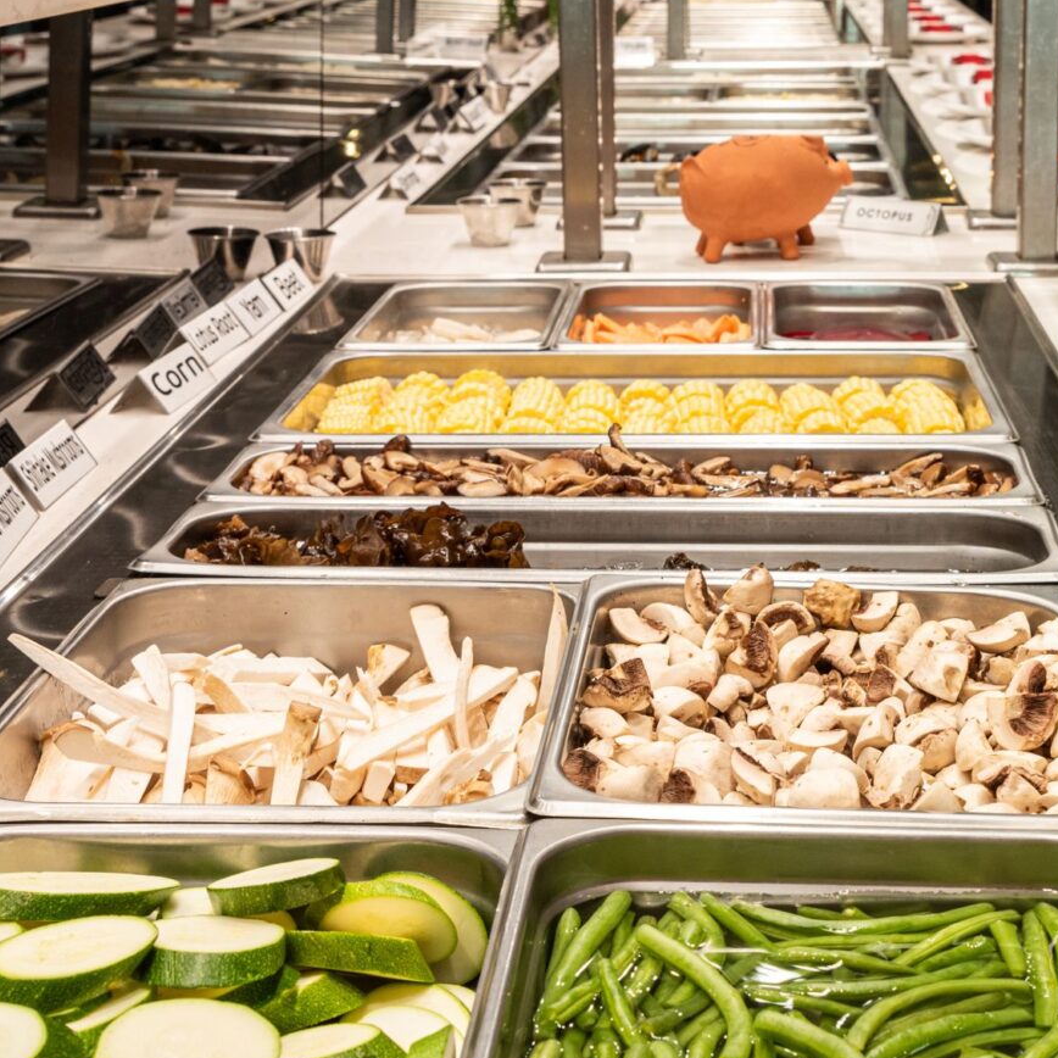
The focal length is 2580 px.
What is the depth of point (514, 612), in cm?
141.6
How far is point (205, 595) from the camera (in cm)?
141.6
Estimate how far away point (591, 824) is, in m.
1.14
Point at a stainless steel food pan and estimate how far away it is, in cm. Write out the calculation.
Location: (683, 533)
Edge pixels: (163, 533), (1054, 540)
Size in pixels = √((1054 - 163)² + (540 - 533)²) = 891 px
Physical size ≈ 52.6 cm
Depth = focal length · physical size / size in pixels = 2580 · 52.6 / 891 = 152.3 cm
